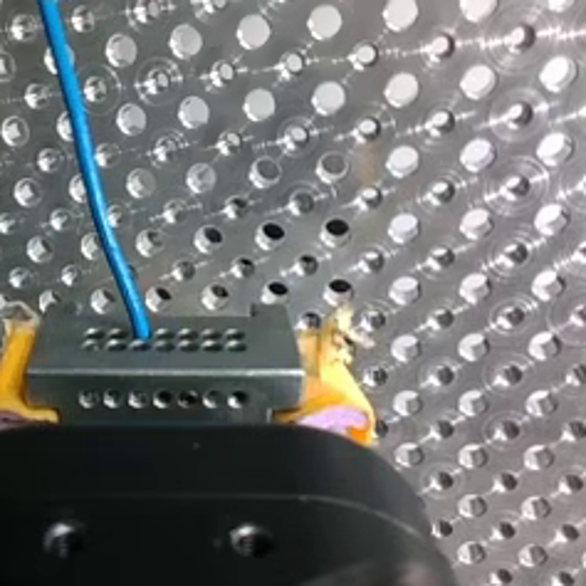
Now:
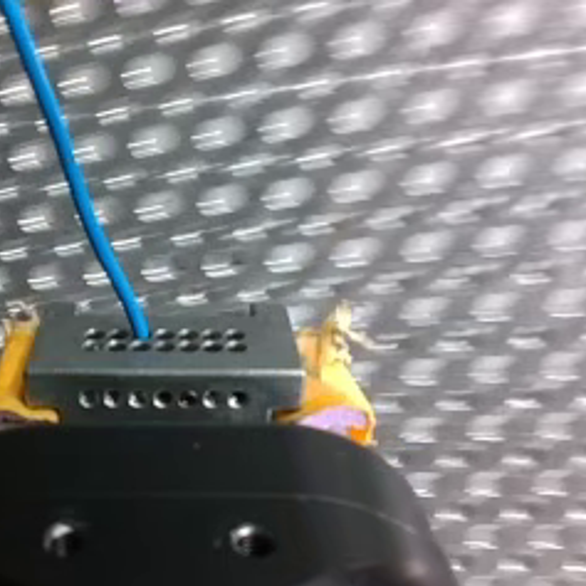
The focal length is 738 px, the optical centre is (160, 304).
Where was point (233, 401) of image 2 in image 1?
moved
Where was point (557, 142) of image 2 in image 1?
out of view
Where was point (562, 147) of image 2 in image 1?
out of view
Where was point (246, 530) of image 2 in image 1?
on the gripper
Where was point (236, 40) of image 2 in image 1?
out of view
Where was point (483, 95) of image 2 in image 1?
out of view
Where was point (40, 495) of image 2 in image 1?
on the gripper
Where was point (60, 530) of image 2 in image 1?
on the gripper
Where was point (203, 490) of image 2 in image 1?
on the gripper
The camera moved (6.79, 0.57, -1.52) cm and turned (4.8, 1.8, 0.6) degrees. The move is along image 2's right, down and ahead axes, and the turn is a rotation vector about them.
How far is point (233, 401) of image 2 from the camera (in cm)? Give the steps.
Match in image 1: it moved, so can't triangulate
Depth by eye ≈ 12.0 cm
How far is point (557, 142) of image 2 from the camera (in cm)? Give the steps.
Match in image 1: out of view, so can't triangulate
Depth by eye ≈ 20.5 cm
